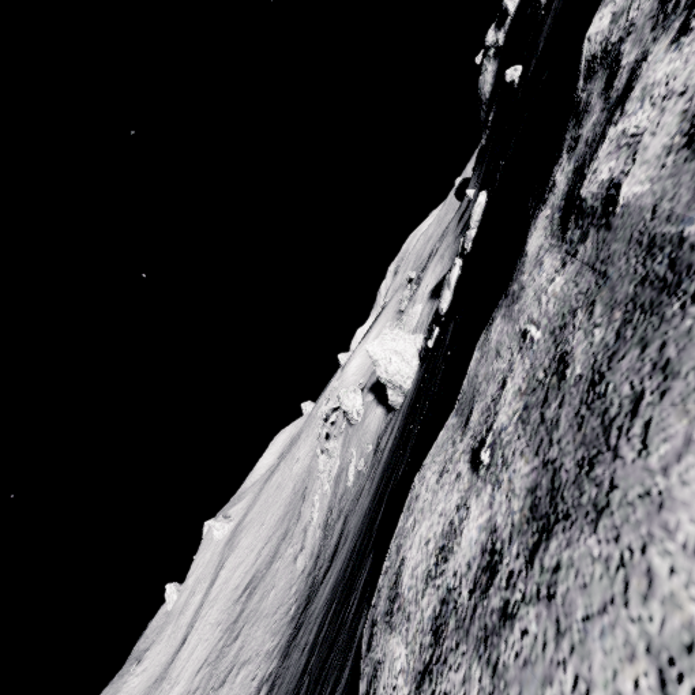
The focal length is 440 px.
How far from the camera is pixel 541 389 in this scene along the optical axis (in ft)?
6.54

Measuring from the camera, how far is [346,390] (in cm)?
2913

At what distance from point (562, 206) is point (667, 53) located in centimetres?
89

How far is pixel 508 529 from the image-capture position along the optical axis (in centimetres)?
181

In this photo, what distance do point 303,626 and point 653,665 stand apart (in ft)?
78.6

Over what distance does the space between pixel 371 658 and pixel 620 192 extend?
9.70ft

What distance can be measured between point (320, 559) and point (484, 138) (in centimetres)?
3077

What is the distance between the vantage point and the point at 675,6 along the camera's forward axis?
1.98m

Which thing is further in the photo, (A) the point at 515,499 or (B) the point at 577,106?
(B) the point at 577,106

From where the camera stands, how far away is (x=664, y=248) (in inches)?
58.4

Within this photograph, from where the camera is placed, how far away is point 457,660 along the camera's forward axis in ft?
5.88

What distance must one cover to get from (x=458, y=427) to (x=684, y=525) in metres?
1.83

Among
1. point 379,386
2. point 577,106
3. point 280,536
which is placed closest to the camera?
point 577,106

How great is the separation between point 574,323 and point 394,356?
702 inches

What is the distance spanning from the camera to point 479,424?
251 cm

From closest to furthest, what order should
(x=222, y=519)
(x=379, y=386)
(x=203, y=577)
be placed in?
(x=379, y=386) → (x=203, y=577) → (x=222, y=519)

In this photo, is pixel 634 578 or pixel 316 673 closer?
pixel 634 578

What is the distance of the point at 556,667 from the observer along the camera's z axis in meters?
1.26

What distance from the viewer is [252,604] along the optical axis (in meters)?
35.6

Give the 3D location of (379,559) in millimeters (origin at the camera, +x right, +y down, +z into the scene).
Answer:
(596, 3610, 7806)

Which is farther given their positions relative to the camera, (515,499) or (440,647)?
(440,647)

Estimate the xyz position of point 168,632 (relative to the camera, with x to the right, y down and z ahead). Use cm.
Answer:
(-2346, 3766, 6294)

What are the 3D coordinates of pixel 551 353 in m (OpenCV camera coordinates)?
(0.98, 0.02, 2.04)
